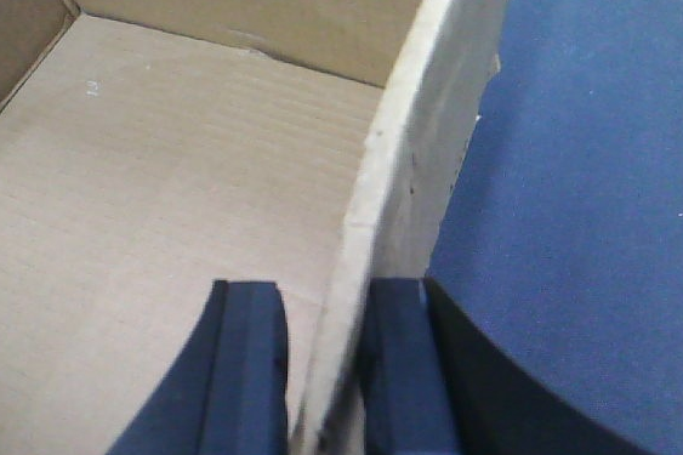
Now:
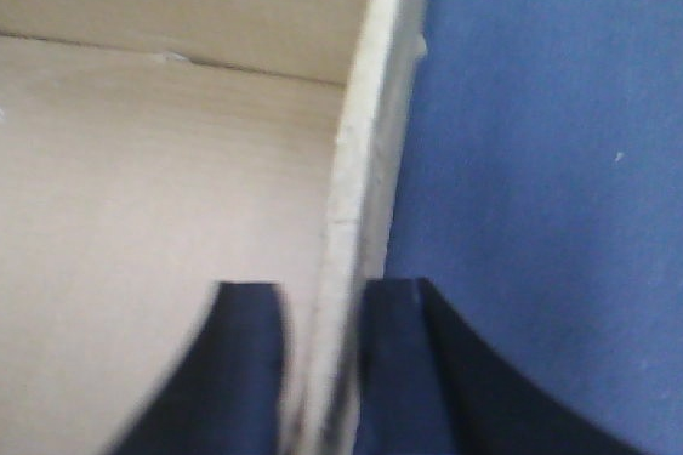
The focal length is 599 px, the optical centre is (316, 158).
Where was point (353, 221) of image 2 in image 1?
moved
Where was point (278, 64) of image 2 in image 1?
[352, 67]
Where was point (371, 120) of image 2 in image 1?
moved
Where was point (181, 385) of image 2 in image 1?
on the gripper
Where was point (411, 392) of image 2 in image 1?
on the gripper
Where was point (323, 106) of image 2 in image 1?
hidden
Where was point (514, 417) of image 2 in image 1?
on the gripper
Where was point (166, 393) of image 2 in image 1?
on the gripper
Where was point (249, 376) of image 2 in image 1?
on the gripper
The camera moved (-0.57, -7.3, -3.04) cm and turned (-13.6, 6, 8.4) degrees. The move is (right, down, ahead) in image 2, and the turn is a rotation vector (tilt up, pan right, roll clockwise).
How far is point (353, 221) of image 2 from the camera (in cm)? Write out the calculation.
In image 1: it moved, so can't triangulate
Estimated depth ≈ 10.3 cm
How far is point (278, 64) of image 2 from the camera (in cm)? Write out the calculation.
In image 1: (352, 67)
Lens distortion: small
Without the rotation = (352, 67) rotated by (13.6, -6, -8.4) degrees = (264, -87)
Disparity in y = -87 - 64 = -151 px
Pixels from centre = -87 - 158 = -245 px
Depth = (focal length × move down - pixels from centre × move ahead) / disparity = (599 × (-7.3) - (-245) × (-3.04)) / (-151) = (-4372.7 - 744.8) / (-151) = -5117.5 / (-151) = 33.9 cm
